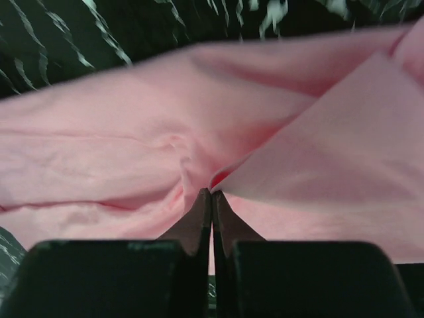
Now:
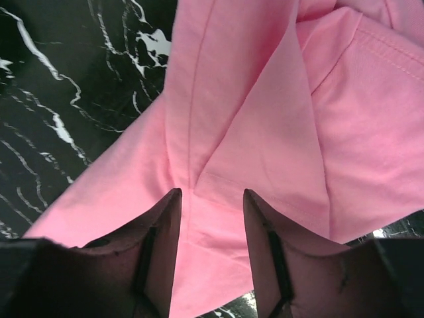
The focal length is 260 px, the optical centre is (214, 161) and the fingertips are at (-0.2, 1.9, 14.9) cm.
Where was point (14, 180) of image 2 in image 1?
[15, 47]
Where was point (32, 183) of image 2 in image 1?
[34, 54]
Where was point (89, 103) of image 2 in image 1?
out of view
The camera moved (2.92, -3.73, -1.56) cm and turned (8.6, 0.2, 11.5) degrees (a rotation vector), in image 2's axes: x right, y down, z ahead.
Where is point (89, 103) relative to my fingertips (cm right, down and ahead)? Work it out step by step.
In image 1: out of view, so can't triangulate
Depth by eye ≈ 21.5 cm
Right of the camera ≈ -10.5 cm
Down from the camera ≈ -4.9 cm
From the fingertips = (right, down, depth) - fingertips = (-10.5, -4.9, 21.5) - (-0.2, 1.9, 14.9) = (-10.3, -6.8, 6.6) cm
Between the fingers? no
